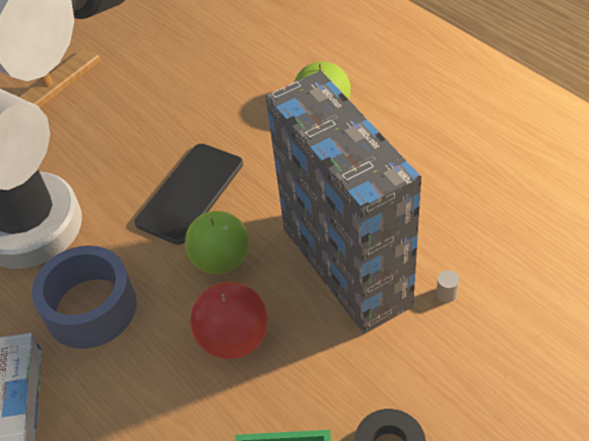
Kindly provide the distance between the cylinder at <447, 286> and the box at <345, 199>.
Around 19.5 cm

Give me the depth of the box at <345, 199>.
Around 74.4 cm

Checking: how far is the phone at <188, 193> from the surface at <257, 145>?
Around 11.1 cm

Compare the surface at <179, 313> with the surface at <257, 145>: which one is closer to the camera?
The surface at <179, 313>

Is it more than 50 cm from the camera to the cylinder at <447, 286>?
Yep

